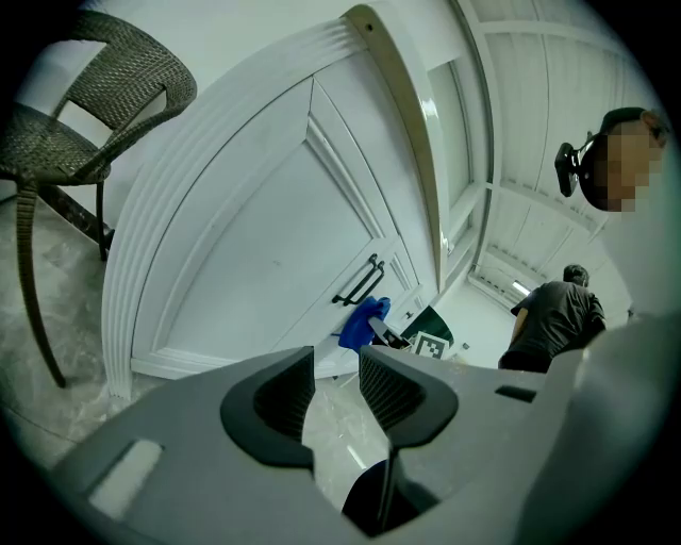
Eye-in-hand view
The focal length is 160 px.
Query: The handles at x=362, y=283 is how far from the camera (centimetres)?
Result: 29.7
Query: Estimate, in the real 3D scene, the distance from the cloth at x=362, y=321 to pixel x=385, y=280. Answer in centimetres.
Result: 11.9
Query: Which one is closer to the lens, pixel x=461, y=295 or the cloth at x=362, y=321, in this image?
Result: cloth at x=362, y=321
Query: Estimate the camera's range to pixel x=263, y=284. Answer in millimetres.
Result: 210
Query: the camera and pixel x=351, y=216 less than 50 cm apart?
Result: Yes
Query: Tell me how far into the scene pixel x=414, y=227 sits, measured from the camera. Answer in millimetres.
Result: 335
